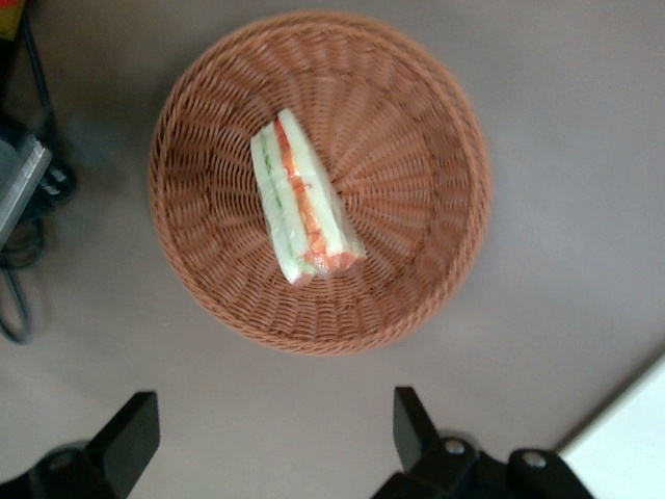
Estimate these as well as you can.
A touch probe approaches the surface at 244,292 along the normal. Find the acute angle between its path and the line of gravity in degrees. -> 58
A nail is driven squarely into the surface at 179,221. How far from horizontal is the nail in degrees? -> 30
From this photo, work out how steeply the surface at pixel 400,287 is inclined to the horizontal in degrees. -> 56
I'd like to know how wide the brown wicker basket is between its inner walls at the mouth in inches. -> 11
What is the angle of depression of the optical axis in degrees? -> 72
